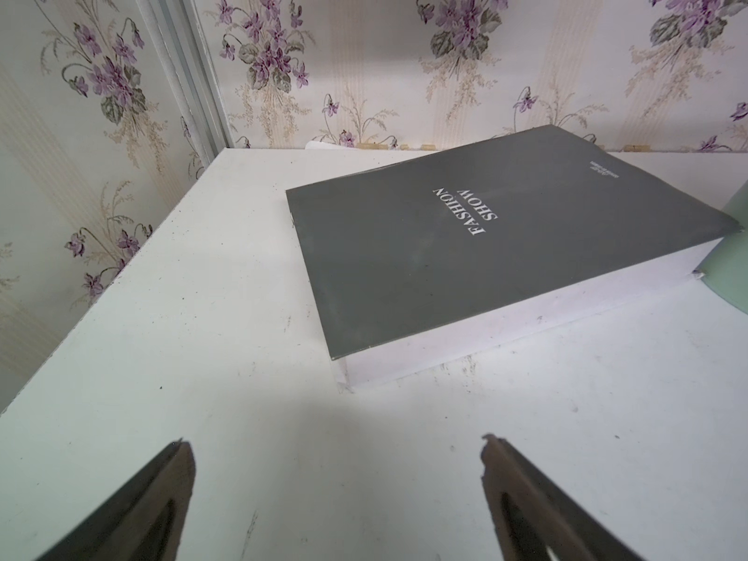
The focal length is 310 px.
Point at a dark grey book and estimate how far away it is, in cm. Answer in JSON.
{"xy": [439, 238], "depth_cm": 21.7}
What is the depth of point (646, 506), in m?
0.15
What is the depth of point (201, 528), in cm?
15.7
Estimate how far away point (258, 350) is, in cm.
22.1
